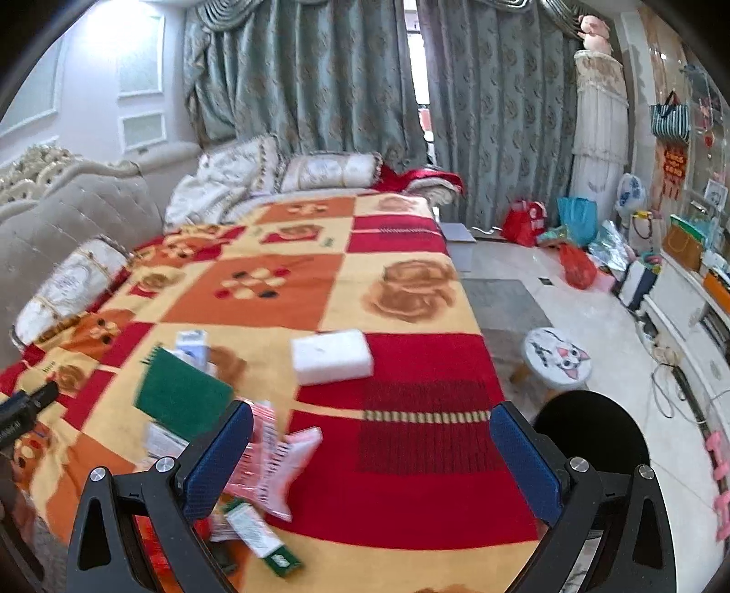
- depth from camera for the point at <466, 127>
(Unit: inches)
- The point at <466, 127> sits 61.6 in from the camera.
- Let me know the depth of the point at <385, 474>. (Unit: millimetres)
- The distance between the lens and the point at <385, 474> is 230 mm.
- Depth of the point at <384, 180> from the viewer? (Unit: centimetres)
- From the lens, the point at <384, 180> is about 152.1 cm away.
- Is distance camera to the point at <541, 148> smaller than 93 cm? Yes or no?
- no
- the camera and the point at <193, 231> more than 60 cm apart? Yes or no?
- yes
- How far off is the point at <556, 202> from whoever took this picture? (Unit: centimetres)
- The depth of the point at <556, 202> is 177.7 cm.
